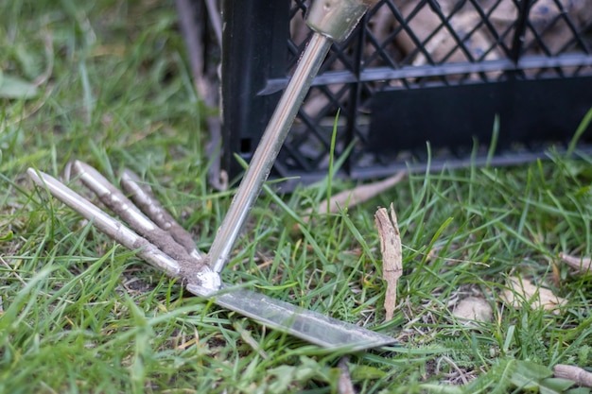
Query: Jaw opening for the metal handle shaft @ (268, 150)? Tell me briefly.
Result: About 1 centimetre, judging by the image.
Query: How far would I have to move to get from the metal handle shaft @ (268, 150) to the dry wood piece @ (390, 255) in a straight line? Tell me briefly.
Result: About 9 centimetres, straight-line.
Query: The small stone @ (473, 310) length? Tell me briefly.
Result: I make the small stone @ (473, 310) about 2 centimetres.
